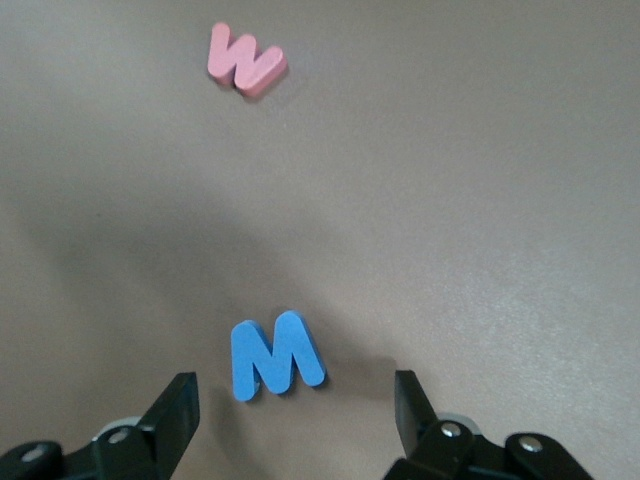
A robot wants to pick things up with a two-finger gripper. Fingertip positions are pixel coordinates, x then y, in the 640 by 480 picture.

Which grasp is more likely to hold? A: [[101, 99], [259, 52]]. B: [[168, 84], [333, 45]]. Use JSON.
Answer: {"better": "B", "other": "finger_hits_object"}

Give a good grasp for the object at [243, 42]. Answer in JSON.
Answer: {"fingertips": [[217, 110], [266, 25]]}

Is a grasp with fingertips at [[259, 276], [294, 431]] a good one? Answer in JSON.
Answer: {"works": true}

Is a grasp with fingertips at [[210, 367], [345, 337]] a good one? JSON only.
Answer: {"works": true}

